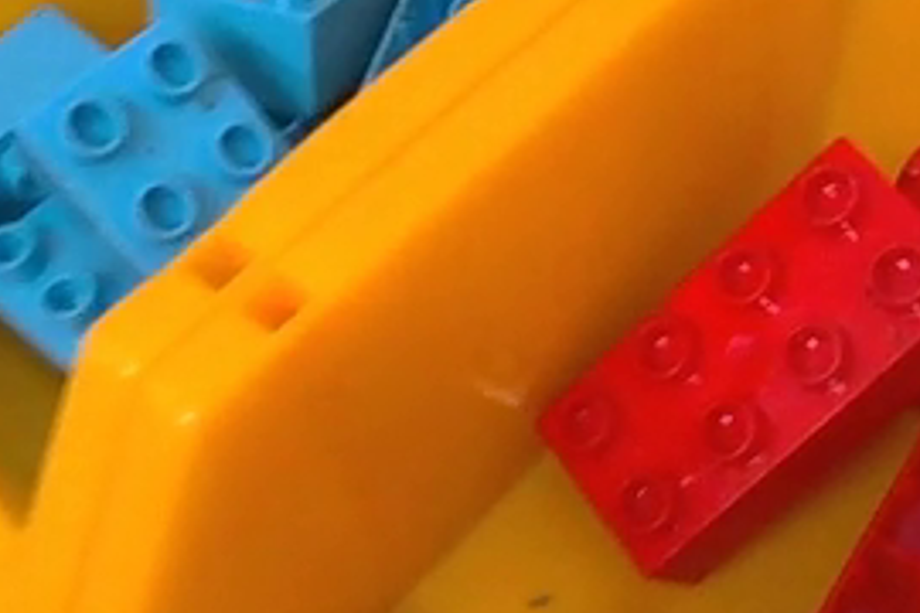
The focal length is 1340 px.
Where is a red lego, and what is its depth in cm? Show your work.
Position in the image: (836, 311)
Opposite edges: (681, 283), (842, 454)
Apparent size = sqrt((842 - 681)^2 + (454 - 283)^2) = 235 px
True size: about 3.5 cm
Distance from the camera = focal length * true size / apparent size = 1340 * 3.5 / 235 = 20.0 cm
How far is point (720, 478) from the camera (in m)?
0.192
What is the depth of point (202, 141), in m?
0.209
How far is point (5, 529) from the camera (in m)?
0.177
